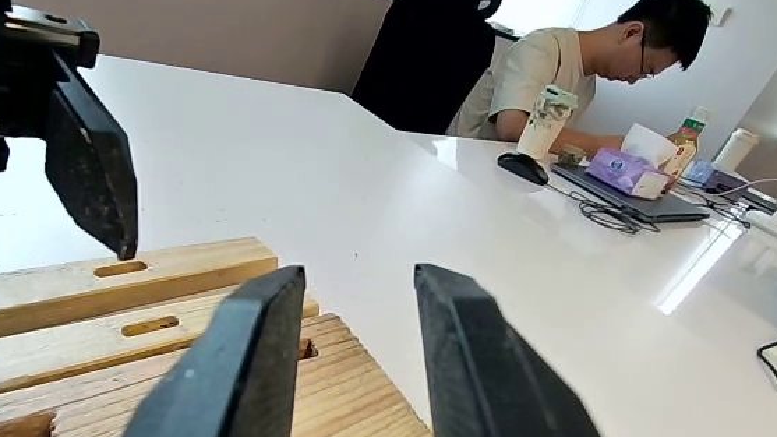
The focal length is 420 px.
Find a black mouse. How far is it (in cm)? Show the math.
Location: (518, 164)
Opposite edges: (502, 155), (548, 178)
Apparent size = √((548 - 502)² + (178 - 155)²) = 51 px
Physical size ≈ 8.1 cm
Depth = focal length × physical size / apparent size = 420 × 8.1 / 51 = 66.7 cm
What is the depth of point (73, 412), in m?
0.155
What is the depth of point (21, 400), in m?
0.151
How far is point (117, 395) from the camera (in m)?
0.164
